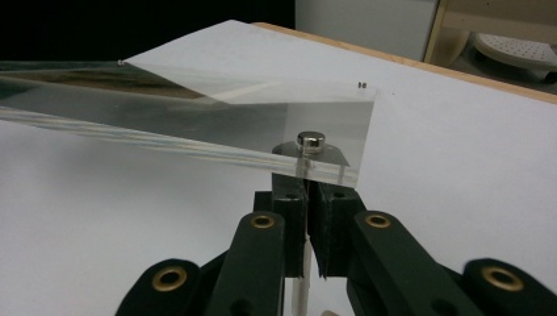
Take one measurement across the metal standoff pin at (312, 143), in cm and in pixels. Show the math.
Actual size: about 1.0 cm
Edges: (297, 143), (323, 143)
Apparent size = 323 - 297 = 26 px
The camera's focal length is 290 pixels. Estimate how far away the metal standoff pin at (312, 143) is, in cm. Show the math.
Distance from the camera = focal length * actual size / apparent size = 290 * 1.0 / 26 = 11.2 cm
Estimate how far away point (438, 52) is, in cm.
120.1
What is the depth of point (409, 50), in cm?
119.2
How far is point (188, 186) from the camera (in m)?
0.208
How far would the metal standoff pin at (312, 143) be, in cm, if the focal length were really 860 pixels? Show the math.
Distance from the camera = focal length * actual size / apparent size = 860 * 1.0 / 26 = 33.1 cm
